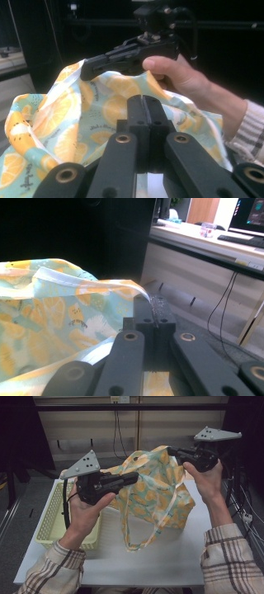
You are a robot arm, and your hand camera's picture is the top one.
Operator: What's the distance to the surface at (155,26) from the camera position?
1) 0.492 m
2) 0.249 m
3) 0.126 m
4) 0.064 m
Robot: 2
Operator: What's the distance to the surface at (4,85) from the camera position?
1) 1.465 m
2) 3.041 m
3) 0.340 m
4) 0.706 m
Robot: 1
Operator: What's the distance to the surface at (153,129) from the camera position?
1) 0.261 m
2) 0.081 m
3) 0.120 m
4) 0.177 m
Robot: 2
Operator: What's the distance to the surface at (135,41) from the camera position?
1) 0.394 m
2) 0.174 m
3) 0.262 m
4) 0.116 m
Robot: 3
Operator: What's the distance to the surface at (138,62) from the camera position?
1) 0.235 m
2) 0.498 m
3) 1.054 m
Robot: 1
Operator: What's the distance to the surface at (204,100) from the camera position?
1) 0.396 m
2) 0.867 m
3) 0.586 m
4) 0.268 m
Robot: 4
